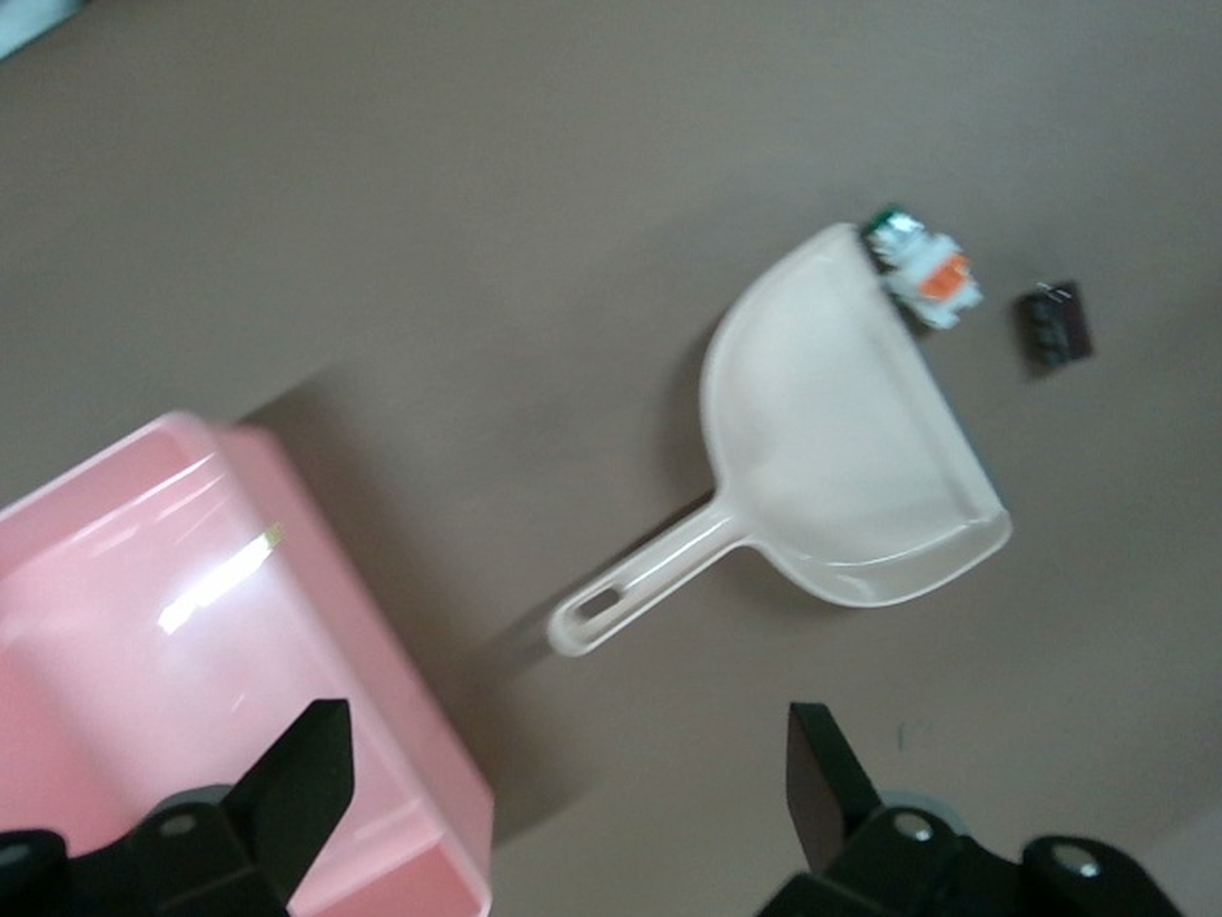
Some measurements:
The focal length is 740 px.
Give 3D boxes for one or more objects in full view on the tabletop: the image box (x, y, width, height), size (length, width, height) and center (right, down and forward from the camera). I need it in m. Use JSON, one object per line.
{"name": "small black plastic object", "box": [1020, 281, 74, 86], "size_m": [0.051, 0.031, 0.020], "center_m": [0.295, -0.088, 0.484]}
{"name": "white dustpan", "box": [548, 225, 464, 430], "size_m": [0.299, 0.234, 0.074], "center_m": [0.086, 0.027, 0.456]}

